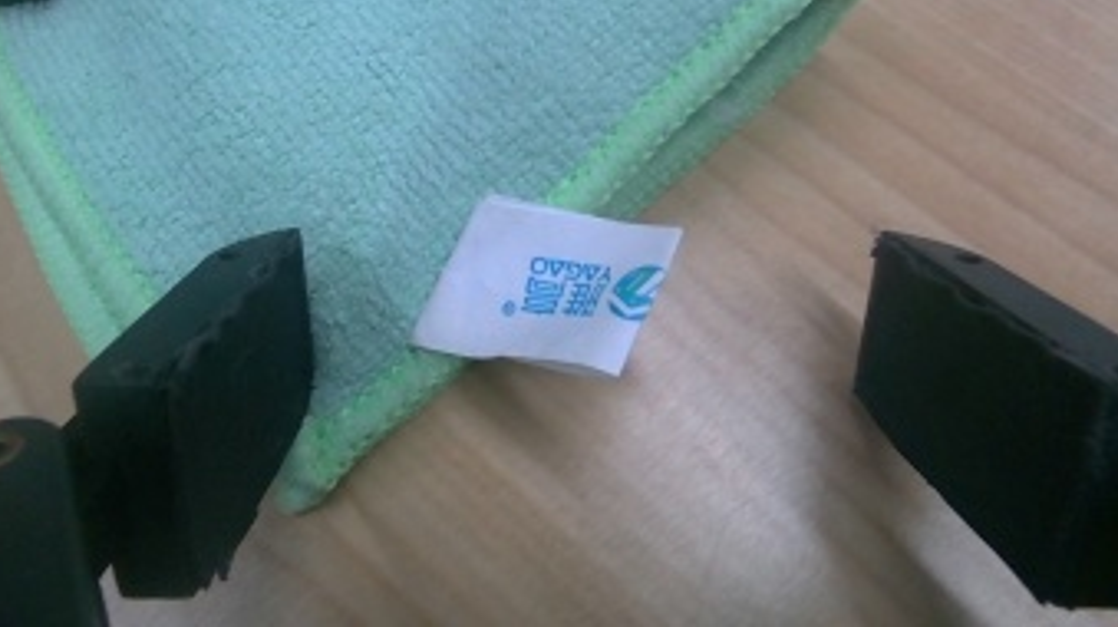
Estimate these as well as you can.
Would you mind estimating how wide the small white care label is?
Probably around 1.0 in.
